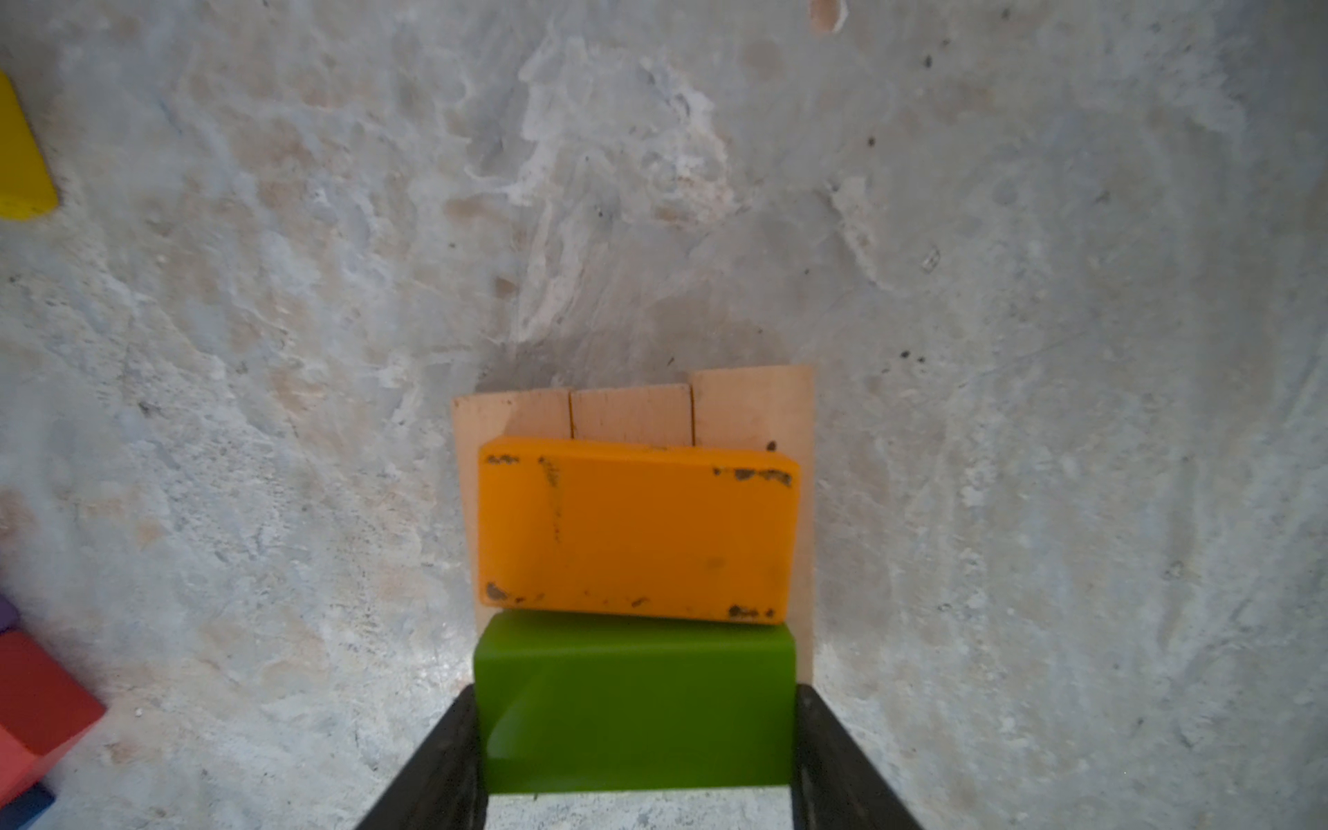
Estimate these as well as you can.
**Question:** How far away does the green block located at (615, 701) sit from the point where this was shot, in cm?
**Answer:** around 8.4 centimetres

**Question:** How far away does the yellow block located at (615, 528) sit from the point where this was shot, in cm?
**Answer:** around 8.5 centimetres

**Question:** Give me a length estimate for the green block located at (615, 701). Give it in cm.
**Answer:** around 5.8 centimetres

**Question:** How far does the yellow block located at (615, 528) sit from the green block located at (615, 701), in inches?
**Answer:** around 1.1 inches

